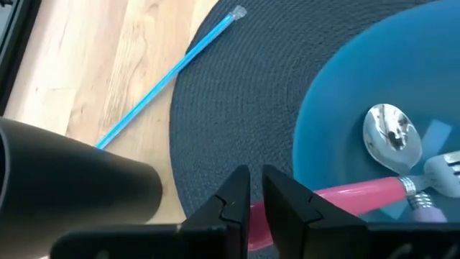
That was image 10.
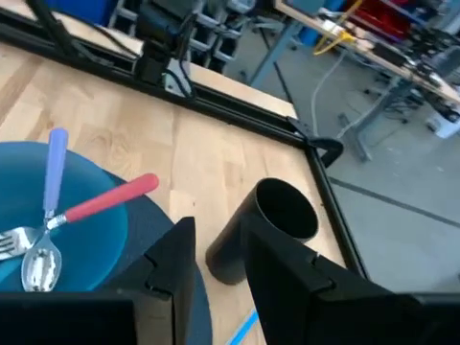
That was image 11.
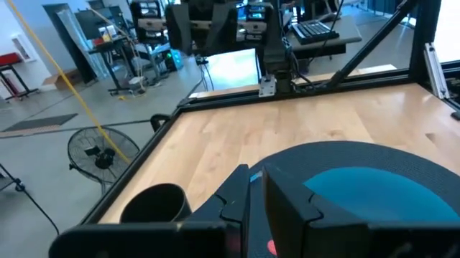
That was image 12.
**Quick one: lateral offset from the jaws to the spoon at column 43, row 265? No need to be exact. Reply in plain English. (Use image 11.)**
The arm's lateral step to align the jaws with the spoon at column 43, row 265 is 14 cm left.

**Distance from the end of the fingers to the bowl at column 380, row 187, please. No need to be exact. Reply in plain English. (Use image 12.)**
The bowl at column 380, row 187 sits 28 cm from the gripper's fingertips.

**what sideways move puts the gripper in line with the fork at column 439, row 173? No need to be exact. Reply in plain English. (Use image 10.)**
Taken left-right from the claw, the fork at column 439, row 173 is located 12 cm right.

